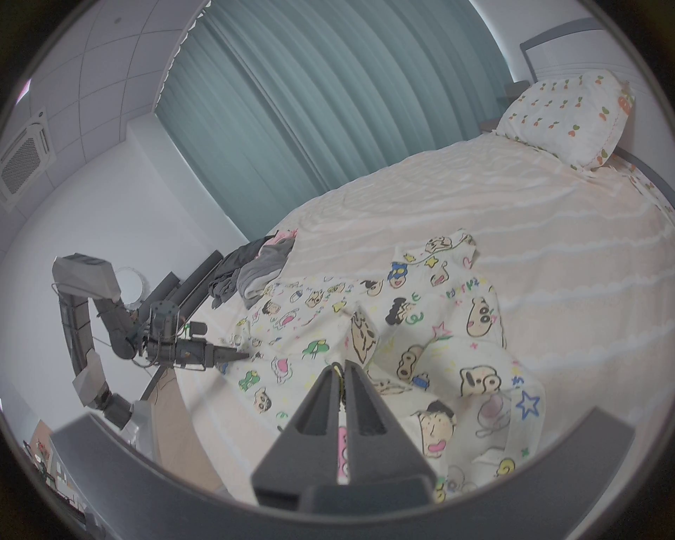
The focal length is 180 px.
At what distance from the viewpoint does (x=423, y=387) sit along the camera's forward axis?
15.7 centimetres

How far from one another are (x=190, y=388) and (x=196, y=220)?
96.35 inches

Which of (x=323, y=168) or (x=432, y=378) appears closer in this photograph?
(x=432, y=378)

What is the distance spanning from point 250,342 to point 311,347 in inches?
6.95

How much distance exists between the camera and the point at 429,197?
17.75 inches

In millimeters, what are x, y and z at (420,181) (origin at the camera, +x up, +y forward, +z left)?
(315, 580, -298)

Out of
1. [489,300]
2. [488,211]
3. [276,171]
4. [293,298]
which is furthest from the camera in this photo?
[276,171]

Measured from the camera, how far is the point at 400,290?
10.49 inches

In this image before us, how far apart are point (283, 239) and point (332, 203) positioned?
0.39m

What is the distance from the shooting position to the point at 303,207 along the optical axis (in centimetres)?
141.2

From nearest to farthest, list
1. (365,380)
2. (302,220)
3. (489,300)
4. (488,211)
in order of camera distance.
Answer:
(365,380) → (489,300) → (488,211) → (302,220)

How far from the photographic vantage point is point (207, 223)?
2154 mm

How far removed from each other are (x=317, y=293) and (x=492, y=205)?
16.39 inches

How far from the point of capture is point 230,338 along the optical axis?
0.44 m

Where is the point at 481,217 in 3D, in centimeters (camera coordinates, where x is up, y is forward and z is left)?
(10.2, 28.9, -28.1)

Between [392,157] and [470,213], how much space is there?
1.19 meters

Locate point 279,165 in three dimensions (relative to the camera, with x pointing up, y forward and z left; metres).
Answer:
(1.016, 1.579, 0.563)

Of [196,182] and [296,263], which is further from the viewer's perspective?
[196,182]

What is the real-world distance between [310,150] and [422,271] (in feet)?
5.15

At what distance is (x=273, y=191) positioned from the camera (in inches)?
72.13

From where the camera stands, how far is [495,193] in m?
0.31

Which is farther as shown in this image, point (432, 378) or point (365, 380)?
point (432, 378)

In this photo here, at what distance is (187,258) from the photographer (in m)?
2.00
